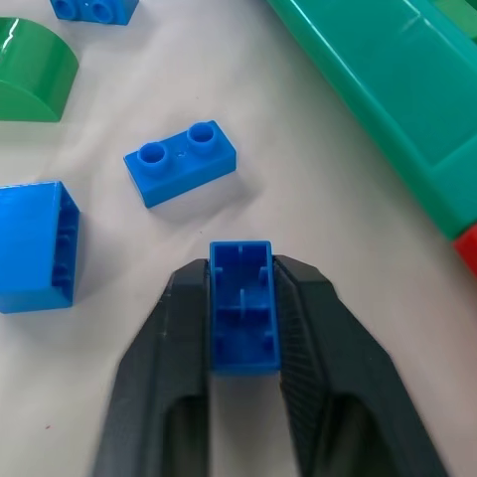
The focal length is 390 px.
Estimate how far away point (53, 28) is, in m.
0.162
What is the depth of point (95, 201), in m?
0.121
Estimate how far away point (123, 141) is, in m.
0.132
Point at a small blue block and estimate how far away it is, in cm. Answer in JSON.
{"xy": [22, 272], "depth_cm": 9.4}
